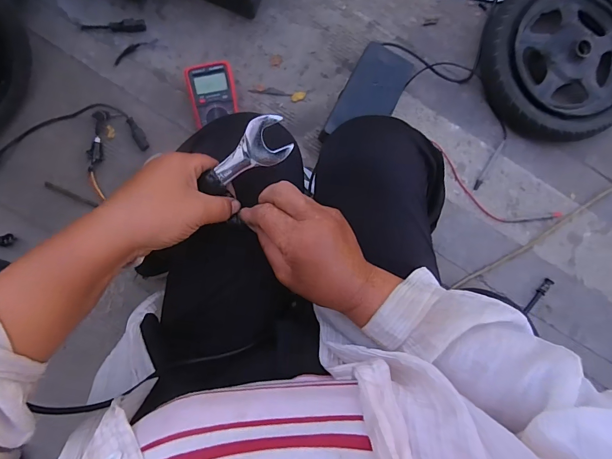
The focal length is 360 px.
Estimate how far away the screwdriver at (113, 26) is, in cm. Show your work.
Edge pixels: (79, 25), (146, 25)
Actual span parallel to the image plane: about 13.8 cm
Span in the image = 146 - 79 = 67 px
Depth = focal length * actual span / span in the image = 360 * 13.8 / 67 = 74.1 cm
